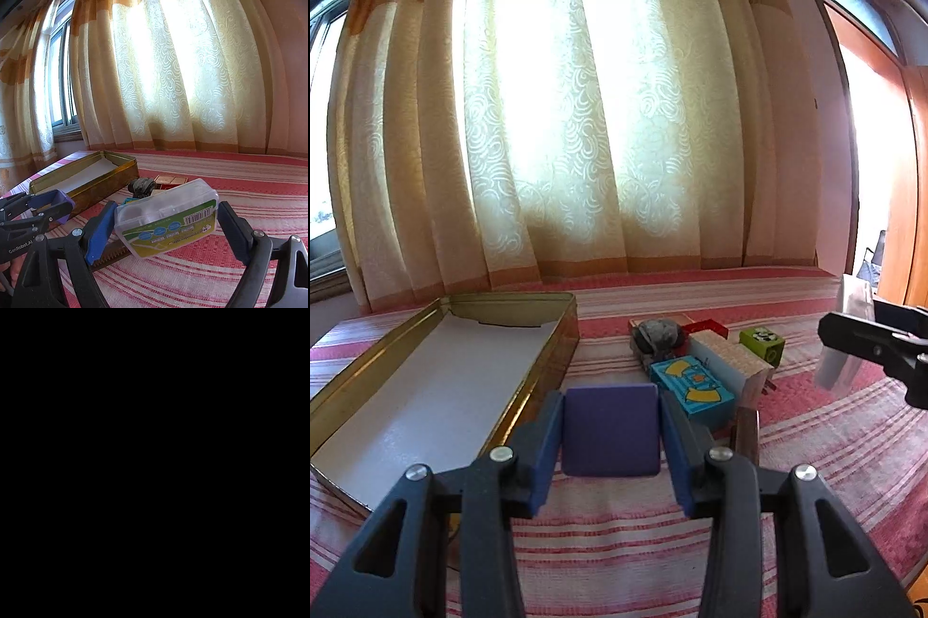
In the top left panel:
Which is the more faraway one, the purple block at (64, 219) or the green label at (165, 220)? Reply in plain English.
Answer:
the purple block
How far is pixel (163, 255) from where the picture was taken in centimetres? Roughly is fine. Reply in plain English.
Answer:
16 cm from the camera.
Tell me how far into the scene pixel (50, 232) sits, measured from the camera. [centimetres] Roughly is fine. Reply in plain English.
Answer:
I'd estimate 20 cm.
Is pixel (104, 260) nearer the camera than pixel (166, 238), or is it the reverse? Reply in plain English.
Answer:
Pixel (166, 238) is nearer.
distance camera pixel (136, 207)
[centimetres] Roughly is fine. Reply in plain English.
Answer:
Estimated at 10 cm.
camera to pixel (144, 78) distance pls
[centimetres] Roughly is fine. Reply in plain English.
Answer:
I'd say 51 cm.
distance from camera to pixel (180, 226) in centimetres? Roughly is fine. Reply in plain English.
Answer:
Approximately 9 cm.
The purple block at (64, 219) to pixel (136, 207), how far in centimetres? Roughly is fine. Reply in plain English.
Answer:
It comes to 13 cm.
